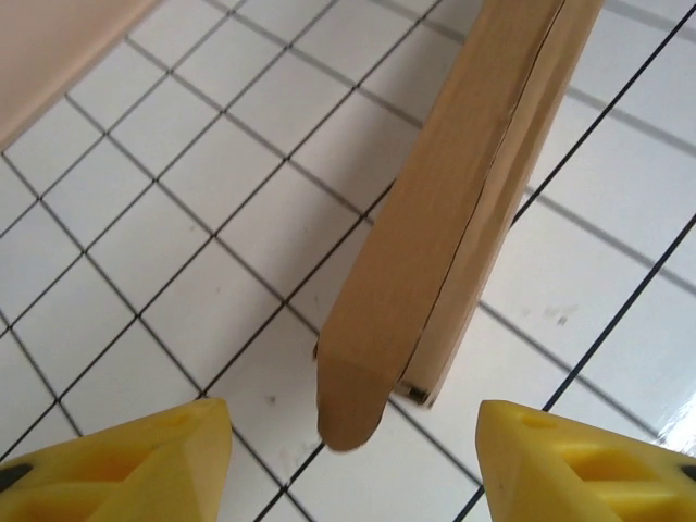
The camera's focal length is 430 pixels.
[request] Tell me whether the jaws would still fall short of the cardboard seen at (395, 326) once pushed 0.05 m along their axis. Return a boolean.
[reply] true
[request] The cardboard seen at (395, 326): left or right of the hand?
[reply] right
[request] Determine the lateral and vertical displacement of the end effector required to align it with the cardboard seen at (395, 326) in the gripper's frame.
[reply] 0.017 m to the right / 0.024 m down
